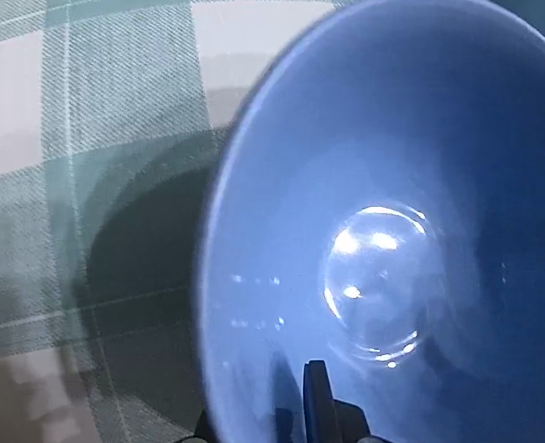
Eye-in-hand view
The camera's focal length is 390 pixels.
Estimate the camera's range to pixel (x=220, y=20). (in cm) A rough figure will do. 17 centimetres
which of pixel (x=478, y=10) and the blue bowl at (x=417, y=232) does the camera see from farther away the blue bowl at (x=417, y=232)
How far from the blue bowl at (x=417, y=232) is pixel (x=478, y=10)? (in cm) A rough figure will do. 9 centimetres
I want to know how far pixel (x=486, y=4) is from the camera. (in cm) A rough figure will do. 8 centimetres
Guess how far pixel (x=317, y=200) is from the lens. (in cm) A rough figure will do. 13 centimetres
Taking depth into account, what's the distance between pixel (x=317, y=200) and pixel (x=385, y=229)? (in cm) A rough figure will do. 4 centimetres
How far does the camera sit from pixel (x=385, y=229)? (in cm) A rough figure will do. 15 centimetres
